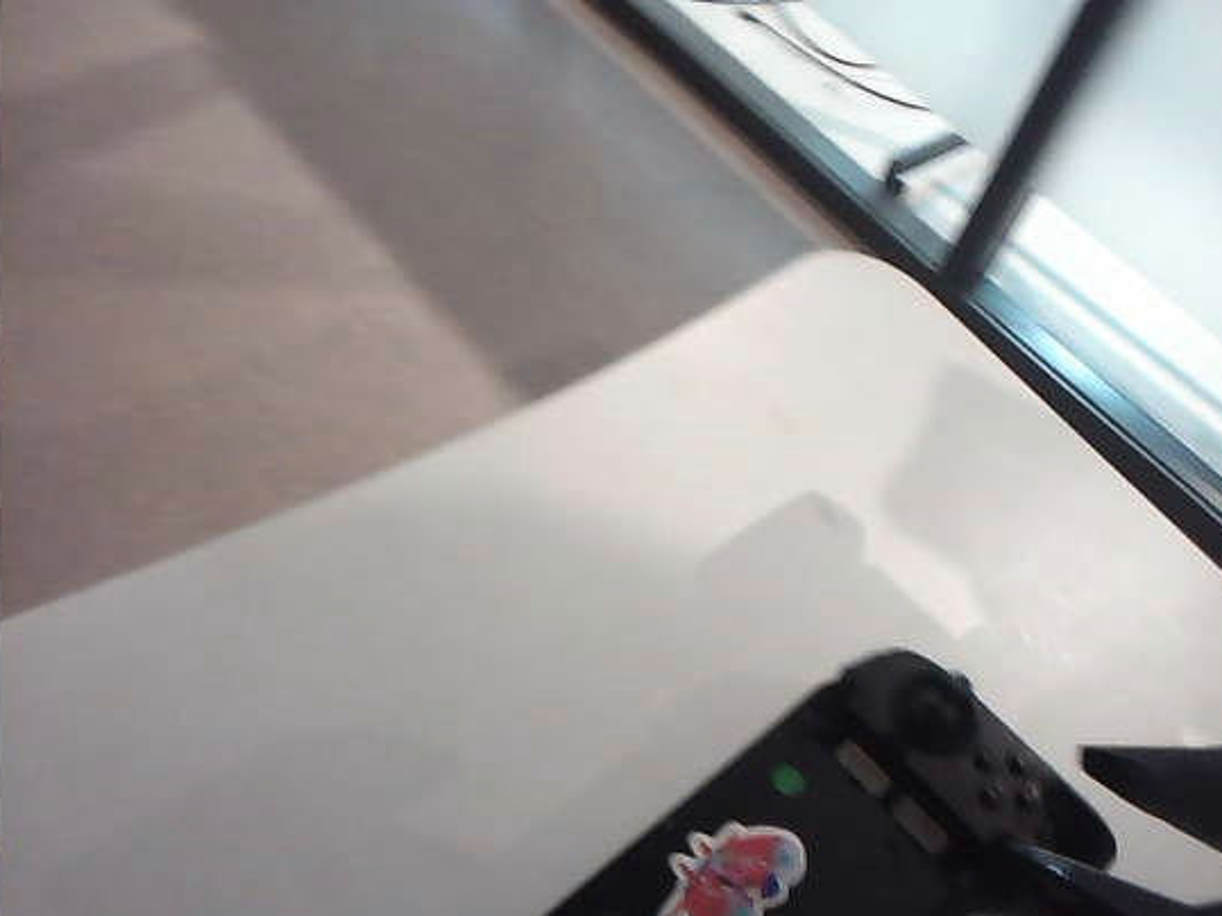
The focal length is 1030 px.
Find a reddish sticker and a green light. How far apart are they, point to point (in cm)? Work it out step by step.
Reddish sticker: at (740, 871), depth ≈ 31.8 cm
Green light: at (790, 781), depth ≈ 34.0 cm
Difference in the image plane ≈ 2.8 cm
Depth difference = 34.0 - 31.8 = 2.2 cm
Straight-line distance = √(difference in the image plane² + depth difference²) = √(2.8² + 2.2²) = 3.6 cm
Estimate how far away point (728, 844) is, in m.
0.322
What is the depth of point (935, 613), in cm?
43.6
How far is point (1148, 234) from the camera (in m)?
1.381
